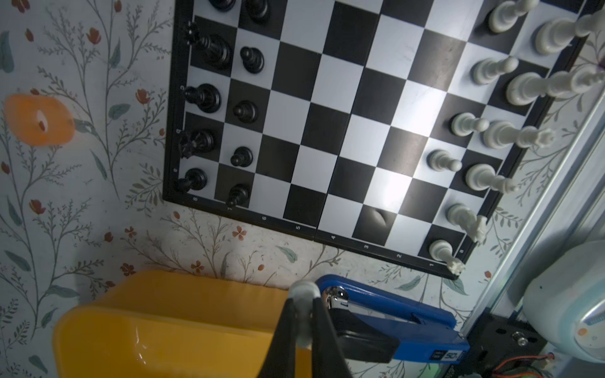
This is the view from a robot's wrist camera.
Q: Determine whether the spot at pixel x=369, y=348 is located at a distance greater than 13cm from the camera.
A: Yes
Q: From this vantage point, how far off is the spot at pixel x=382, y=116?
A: 16.5cm
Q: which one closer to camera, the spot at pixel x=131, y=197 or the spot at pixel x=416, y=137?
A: The spot at pixel x=416, y=137
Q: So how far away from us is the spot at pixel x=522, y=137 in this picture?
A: 13.9cm
